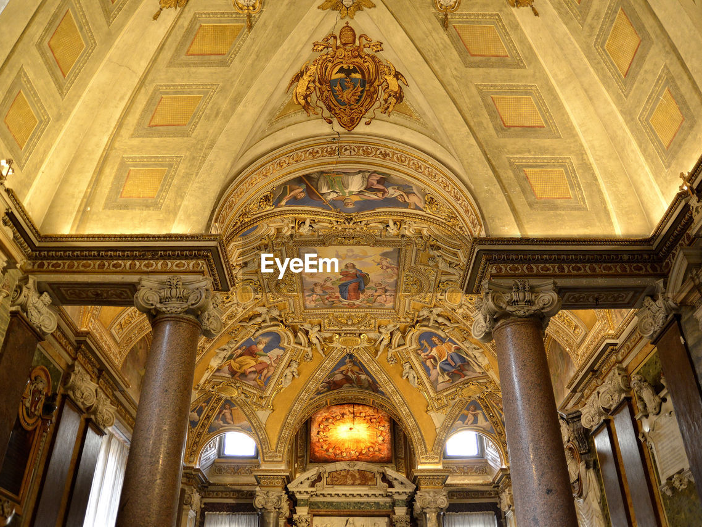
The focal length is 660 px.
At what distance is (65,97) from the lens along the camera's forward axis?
9.44 m

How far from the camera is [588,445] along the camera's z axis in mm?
13104

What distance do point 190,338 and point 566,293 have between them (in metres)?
5.17

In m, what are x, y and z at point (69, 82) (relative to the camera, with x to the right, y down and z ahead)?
(-4.00, -2.57, 9.41)

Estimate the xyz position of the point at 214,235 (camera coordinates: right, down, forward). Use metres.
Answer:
(-1.89, -0.39, 9.18)

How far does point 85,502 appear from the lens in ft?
39.9

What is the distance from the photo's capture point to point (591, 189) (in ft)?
32.9

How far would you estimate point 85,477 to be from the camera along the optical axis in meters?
12.2

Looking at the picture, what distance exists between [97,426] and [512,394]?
8.24 meters

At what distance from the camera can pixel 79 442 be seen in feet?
39.1

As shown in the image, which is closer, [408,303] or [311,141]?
[311,141]

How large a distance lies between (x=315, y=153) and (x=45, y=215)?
446 cm

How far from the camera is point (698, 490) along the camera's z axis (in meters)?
8.30

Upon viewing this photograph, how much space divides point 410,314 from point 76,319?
357 inches

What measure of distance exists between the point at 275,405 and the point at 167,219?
11848mm

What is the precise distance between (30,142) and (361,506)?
16.2m

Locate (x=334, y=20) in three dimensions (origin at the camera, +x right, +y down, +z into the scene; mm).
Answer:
(-256, -3762, 10185)

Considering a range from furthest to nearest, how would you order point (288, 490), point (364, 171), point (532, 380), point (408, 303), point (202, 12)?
1. point (288, 490)
2. point (408, 303)
3. point (364, 171)
4. point (202, 12)
5. point (532, 380)

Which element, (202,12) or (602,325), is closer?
(202,12)

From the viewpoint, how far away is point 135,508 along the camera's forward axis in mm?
7203

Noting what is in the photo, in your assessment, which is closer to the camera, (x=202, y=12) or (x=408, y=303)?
(x=202, y=12)

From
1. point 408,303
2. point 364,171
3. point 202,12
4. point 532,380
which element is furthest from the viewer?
point 408,303

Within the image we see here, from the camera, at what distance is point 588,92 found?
1005 cm
